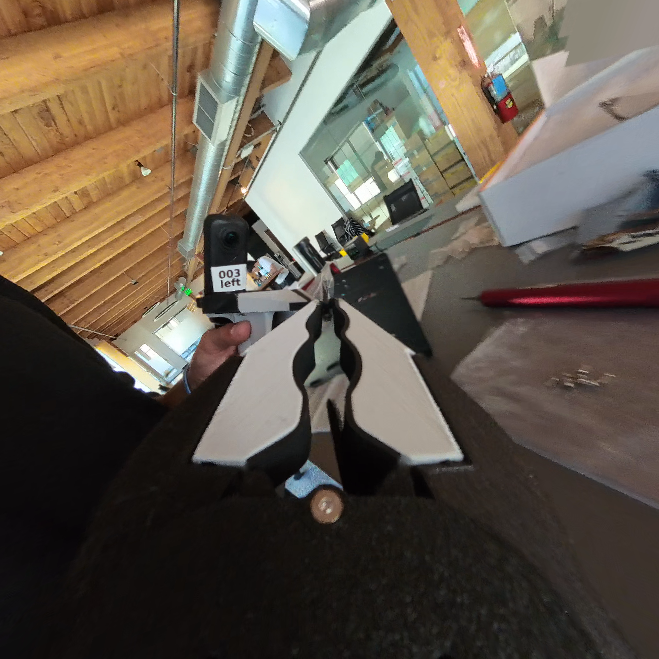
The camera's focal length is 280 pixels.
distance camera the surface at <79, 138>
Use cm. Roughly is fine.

291 cm

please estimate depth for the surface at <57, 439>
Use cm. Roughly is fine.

21 cm

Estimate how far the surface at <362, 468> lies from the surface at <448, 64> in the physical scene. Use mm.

2966 mm

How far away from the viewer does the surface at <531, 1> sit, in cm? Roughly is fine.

296 cm

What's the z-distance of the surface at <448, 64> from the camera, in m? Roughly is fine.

2.06 m

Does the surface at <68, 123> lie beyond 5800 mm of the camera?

no

